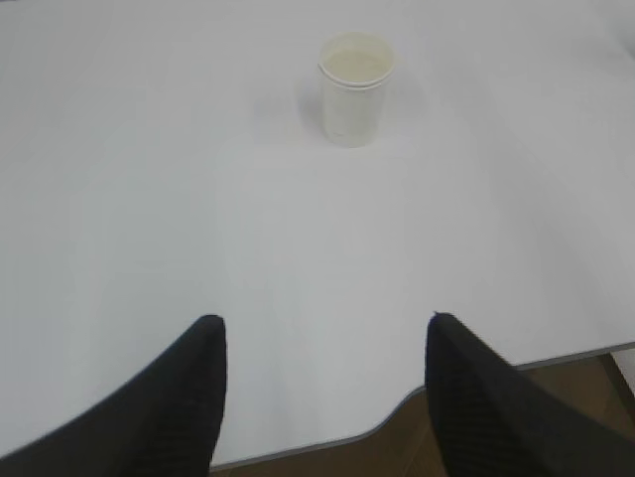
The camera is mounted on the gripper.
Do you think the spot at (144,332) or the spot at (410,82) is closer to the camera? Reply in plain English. The spot at (144,332), I think.
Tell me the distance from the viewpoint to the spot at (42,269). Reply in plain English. 0.394 metres from the camera.
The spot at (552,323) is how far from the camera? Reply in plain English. It's about 0.367 metres away.
